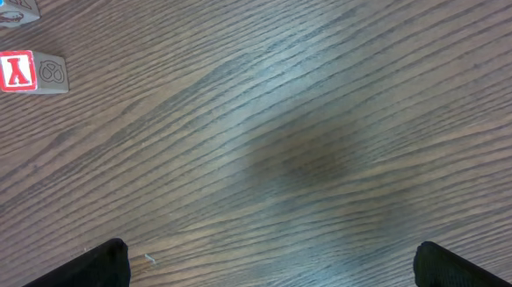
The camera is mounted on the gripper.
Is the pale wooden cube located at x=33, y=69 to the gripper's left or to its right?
Left.
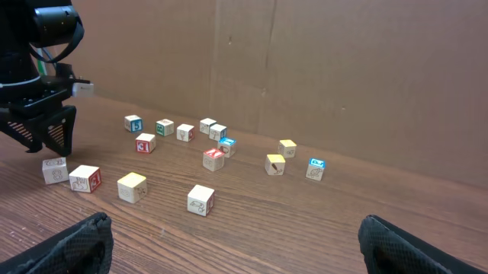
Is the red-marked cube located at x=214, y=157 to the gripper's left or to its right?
Left.
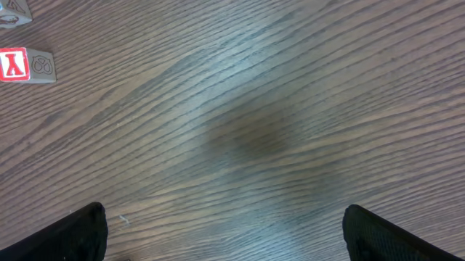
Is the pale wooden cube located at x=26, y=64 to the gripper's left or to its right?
Left.
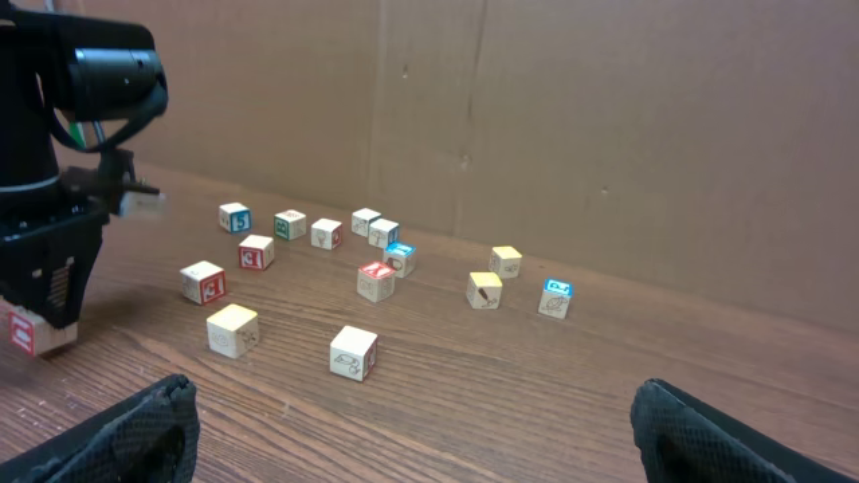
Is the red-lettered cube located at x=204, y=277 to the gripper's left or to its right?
Left.
